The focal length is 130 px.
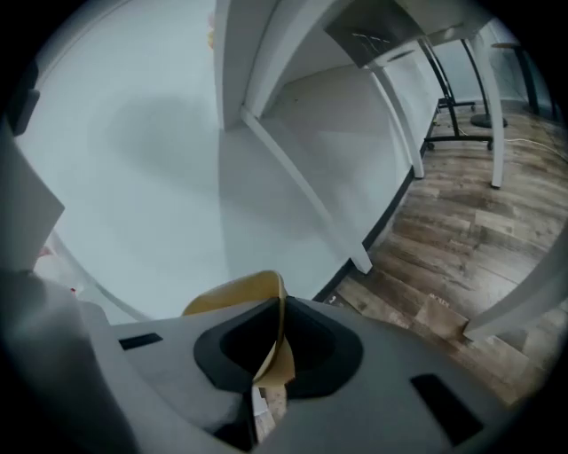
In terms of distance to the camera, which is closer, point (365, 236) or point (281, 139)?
point (281, 139)

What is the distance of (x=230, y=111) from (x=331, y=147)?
347 millimetres

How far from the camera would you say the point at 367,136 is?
45.9 centimetres

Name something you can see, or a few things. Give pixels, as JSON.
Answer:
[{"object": "container", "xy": [232, 301]}]

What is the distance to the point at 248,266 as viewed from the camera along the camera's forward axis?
415 mm

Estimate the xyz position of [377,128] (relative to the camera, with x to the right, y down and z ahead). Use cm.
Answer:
(44.6, -48.5, 46.9)

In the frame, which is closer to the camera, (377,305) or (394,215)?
(377,305)

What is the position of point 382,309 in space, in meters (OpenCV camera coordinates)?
(0.381, 0.308, 0.401)

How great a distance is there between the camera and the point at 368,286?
1.639ft

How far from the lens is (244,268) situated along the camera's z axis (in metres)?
0.411

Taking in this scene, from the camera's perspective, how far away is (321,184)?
1.130ft

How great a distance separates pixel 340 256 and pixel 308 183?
37.4 cm

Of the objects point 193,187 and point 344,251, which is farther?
point 344,251

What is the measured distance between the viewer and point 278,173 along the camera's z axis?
0.373 metres

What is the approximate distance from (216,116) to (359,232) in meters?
0.685

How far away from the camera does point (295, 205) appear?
0.419 m

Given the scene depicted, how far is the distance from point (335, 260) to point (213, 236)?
1.575ft

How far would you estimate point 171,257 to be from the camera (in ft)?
1.060
